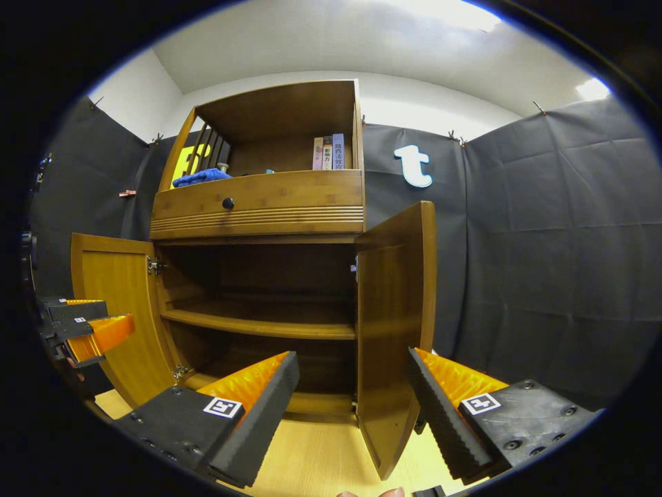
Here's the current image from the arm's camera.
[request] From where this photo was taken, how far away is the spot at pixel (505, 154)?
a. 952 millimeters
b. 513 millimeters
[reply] b
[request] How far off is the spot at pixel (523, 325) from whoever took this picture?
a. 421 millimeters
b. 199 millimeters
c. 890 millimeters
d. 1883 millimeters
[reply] a
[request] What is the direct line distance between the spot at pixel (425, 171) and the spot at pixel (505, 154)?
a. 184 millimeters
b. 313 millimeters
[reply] b
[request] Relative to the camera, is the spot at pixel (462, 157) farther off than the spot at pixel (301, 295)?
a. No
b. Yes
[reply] b
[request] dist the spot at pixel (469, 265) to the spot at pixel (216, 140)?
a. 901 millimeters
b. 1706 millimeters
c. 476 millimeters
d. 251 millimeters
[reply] a
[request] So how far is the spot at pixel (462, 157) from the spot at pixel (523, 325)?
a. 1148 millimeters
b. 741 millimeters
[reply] b
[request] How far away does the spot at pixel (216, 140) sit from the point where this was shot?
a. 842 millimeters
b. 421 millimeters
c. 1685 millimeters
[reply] b
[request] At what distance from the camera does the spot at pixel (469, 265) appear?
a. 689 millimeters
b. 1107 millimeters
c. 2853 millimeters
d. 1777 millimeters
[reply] a
